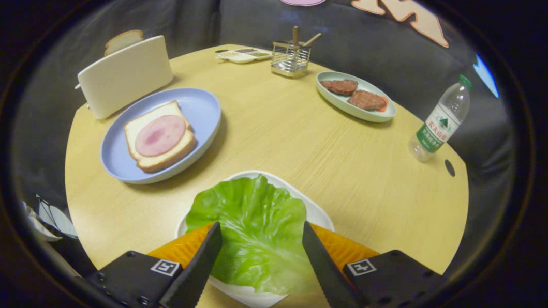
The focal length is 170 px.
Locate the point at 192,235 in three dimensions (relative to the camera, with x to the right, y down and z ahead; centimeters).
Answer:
(-6.4, 7.3, 10.8)

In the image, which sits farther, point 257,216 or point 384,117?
point 384,117

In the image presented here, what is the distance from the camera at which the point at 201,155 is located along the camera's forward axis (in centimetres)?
20.2

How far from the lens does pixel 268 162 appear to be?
0.760ft

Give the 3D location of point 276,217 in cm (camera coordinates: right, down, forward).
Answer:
(0.3, 7.2, 15.6)

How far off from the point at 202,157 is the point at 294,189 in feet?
0.436

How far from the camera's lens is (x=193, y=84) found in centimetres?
35.8

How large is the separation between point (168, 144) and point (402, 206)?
0.355 metres

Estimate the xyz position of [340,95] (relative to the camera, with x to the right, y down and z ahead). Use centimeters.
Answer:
(16.2, -16.5, 36.9)

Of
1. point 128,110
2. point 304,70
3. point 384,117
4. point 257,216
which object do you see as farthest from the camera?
point 304,70

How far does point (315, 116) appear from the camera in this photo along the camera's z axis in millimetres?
308

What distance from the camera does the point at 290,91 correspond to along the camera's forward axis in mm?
361

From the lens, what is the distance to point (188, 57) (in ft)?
1.712

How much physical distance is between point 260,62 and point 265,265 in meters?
0.579

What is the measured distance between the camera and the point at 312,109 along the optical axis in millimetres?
322

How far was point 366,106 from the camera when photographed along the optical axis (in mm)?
321

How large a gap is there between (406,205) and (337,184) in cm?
13.5

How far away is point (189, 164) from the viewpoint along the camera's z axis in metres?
0.187

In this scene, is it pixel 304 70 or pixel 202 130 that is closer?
pixel 202 130

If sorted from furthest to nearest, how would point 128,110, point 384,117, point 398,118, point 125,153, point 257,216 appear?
point 398,118, point 384,117, point 128,110, point 125,153, point 257,216

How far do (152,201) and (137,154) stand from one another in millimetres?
78

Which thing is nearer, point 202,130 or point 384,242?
point 384,242

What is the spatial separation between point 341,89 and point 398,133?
177 mm
